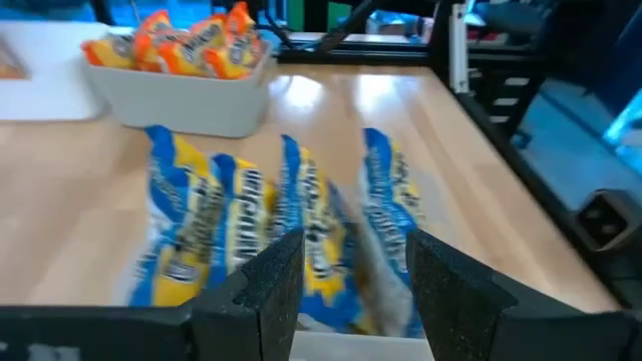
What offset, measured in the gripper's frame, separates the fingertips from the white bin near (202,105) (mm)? Should be 154 mm to the left, 12 mm up and 290 mm forward.
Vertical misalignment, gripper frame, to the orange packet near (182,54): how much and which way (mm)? 67 mm up.
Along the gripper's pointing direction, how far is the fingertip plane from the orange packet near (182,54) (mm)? Approximately 282 mm.
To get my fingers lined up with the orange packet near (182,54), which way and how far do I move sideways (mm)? 166 mm to the left or so.
